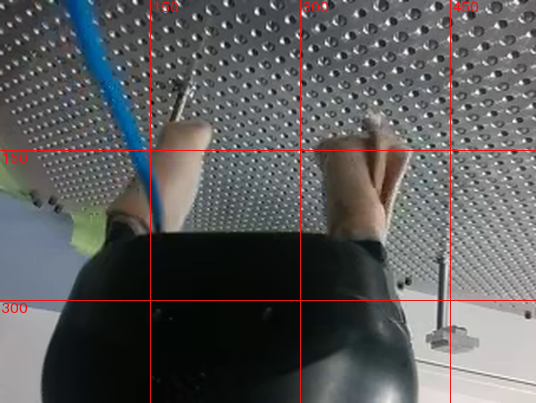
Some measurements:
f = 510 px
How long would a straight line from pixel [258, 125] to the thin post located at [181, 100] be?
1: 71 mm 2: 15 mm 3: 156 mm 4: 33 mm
1
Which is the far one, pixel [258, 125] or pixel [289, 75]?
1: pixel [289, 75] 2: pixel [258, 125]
2
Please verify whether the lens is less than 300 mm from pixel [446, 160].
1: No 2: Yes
1
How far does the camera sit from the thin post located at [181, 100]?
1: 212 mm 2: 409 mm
2
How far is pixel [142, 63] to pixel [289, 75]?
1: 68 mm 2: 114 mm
2
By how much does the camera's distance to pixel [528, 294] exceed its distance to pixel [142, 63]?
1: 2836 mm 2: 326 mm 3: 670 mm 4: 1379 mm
2
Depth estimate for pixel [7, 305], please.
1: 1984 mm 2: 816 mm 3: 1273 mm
3
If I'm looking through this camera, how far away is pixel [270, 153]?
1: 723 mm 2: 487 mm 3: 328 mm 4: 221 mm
2
